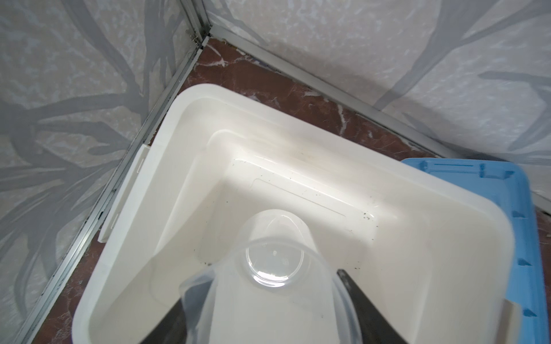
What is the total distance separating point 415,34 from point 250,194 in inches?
12.16

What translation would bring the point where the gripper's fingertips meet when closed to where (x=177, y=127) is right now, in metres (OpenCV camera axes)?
(-0.087, -0.088, 0.082)

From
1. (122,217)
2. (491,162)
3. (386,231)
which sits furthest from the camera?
(491,162)

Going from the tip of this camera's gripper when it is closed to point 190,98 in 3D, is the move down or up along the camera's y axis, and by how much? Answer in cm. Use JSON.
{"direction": "up", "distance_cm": 11.3}

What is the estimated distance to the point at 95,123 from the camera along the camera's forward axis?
0.311m

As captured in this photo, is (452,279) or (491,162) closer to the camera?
(452,279)

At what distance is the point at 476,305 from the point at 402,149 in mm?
245

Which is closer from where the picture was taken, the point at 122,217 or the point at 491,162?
the point at 122,217

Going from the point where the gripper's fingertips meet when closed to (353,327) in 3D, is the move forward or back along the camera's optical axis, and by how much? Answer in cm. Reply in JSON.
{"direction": "back", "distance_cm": 2.3}

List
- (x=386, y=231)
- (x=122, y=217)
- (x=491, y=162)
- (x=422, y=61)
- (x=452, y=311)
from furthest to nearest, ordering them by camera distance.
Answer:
(x=491, y=162), (x=386, y=231), (x=422, y=61), (x=452, y=311), (x=122, y=217)

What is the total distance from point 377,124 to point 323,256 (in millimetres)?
250

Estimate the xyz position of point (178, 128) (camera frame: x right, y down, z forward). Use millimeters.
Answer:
(-88, -37, 177)

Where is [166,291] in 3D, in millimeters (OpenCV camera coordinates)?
(-131, 137, 234)

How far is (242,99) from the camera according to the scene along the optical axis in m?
0.178

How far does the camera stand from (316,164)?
0.228 meters

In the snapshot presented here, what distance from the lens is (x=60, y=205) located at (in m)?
0.317

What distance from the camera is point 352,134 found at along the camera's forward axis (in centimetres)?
35.7

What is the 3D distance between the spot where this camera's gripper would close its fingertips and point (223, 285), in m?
0.058

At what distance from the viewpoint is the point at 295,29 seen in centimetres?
31.7

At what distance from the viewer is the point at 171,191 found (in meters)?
0.203

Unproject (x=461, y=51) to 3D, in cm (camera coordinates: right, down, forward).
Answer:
(22.7, -13.6, 23.3)

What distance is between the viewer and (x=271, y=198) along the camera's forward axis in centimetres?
33.6

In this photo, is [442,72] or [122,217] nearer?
[122,217]

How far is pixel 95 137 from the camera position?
1.056ft

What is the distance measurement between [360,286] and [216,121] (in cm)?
32.9

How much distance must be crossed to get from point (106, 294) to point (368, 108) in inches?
17.32

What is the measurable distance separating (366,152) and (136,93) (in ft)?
1.310
